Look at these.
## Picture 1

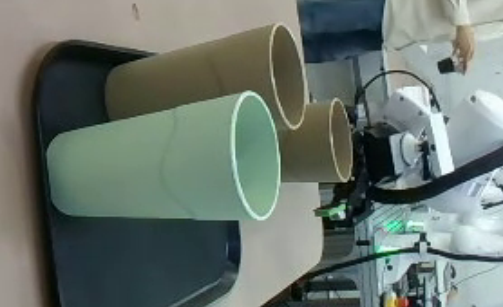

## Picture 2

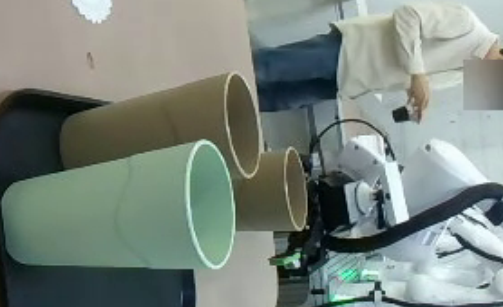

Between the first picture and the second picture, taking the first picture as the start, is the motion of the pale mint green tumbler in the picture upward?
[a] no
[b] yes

[a]

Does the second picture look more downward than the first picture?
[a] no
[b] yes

[a]

